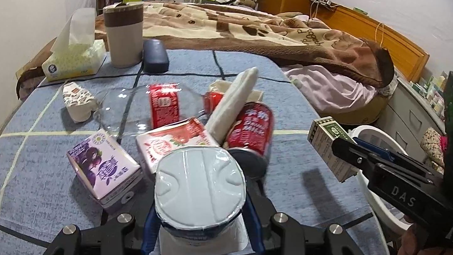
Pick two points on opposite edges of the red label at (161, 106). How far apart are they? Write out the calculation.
Real span ≈ 3.0 cm
Edges: (150, 106), (178, 106)
Apparent span = 178 - 150 = 28 px
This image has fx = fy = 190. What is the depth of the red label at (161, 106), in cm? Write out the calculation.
Depth = focal length · real span / apparent span = 190 · 3.0 / 28 = 20.4 cm
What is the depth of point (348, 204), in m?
0.175
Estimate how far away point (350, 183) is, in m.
0.198
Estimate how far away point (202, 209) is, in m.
0.080
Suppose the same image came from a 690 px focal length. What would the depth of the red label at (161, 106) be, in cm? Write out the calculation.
Depth = focal length · real span / apparent span = 690 · 3.0 / 28 = 73.9 cm
